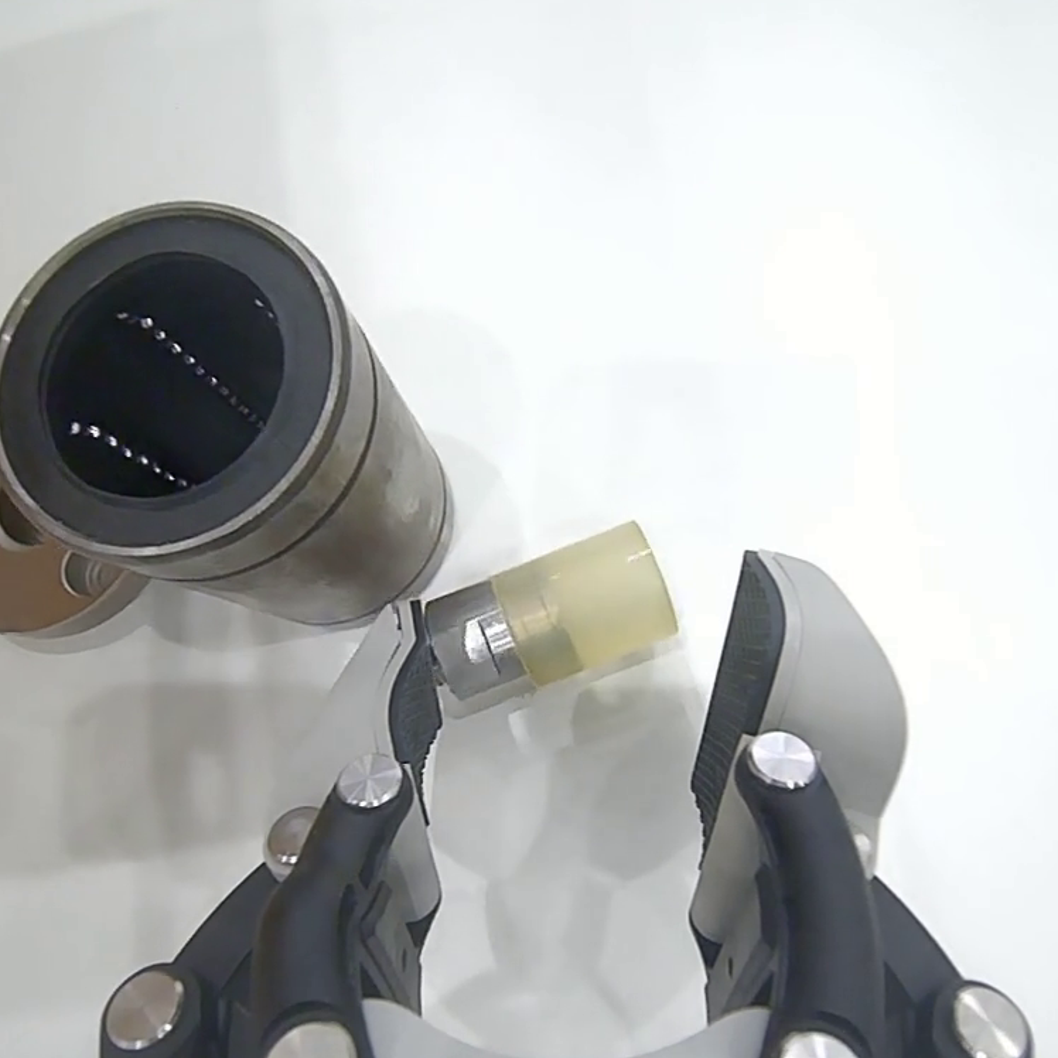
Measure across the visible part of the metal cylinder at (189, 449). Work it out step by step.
Real span ~ 5.0 cm
Edge pixels: (47, 535), (367, 342)
Apparent span = sqrt((367 - 47)**2 + (535 - 342)**2) = 374 px
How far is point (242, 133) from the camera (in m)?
0.182
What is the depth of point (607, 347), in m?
0.168
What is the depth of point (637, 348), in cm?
16.8
